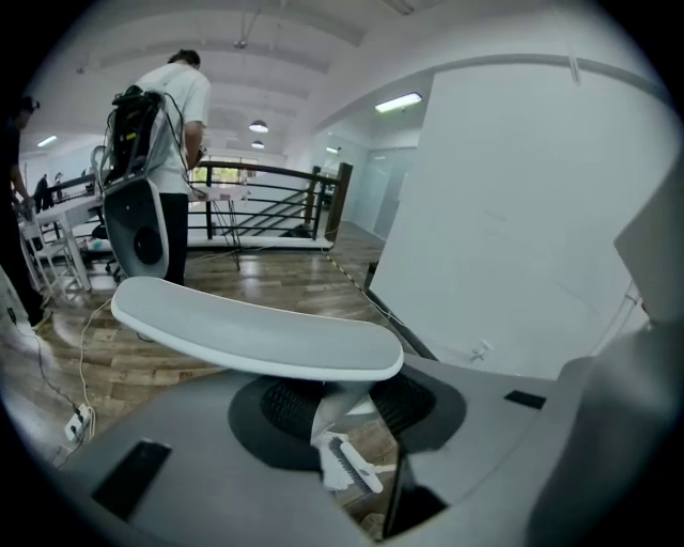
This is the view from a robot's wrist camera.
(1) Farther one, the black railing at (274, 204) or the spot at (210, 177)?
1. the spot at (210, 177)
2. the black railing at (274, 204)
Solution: 2.
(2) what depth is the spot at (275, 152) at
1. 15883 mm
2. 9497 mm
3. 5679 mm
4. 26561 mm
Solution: 3.
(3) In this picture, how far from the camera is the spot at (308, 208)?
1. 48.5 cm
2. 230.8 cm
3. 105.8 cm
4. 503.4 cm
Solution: 2.
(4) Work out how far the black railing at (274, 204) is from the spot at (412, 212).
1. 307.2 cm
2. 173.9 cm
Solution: 2.
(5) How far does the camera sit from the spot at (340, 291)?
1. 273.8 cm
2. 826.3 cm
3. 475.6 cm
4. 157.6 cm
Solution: 4.
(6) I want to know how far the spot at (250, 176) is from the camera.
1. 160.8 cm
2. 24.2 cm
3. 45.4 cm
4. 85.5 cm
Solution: 1.
